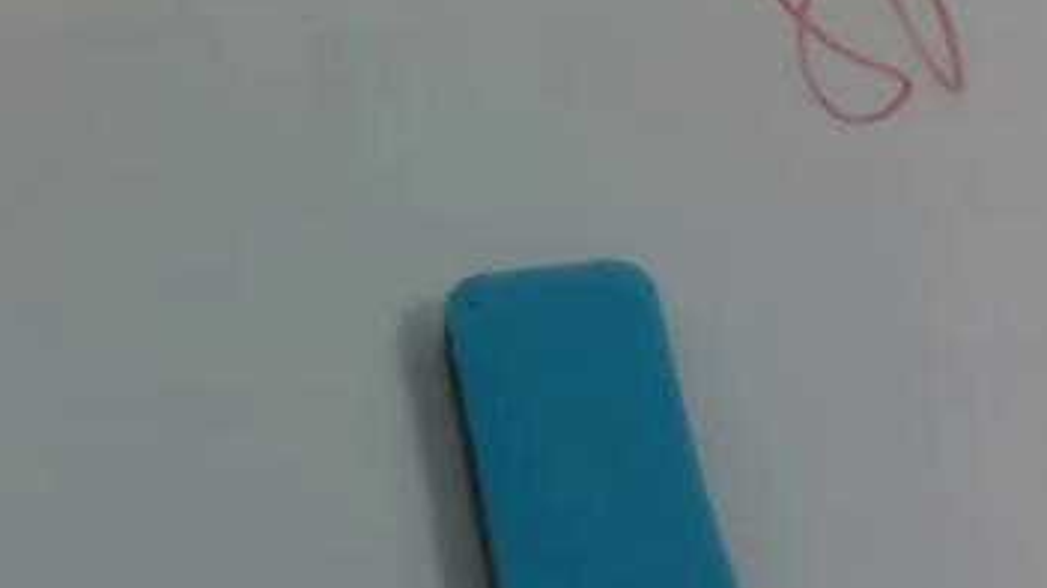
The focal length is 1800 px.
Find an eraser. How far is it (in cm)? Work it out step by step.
Pixel: (589, 490)
Endpoints: (474, 514), (700, 470)
Size in pixels = sqrt((700 - 474)**2 + (514 - 470)**2) = 230 px
Real size ~ 4.9 cm
Depth = focal length * real size / size in pixels = 1800 * 4.9 / 230 = 38.3 cm
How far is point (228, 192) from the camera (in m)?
0.44
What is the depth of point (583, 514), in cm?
37.9
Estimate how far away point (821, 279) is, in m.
0.43
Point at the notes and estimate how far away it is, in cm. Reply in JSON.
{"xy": [872, 4], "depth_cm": 46.0}
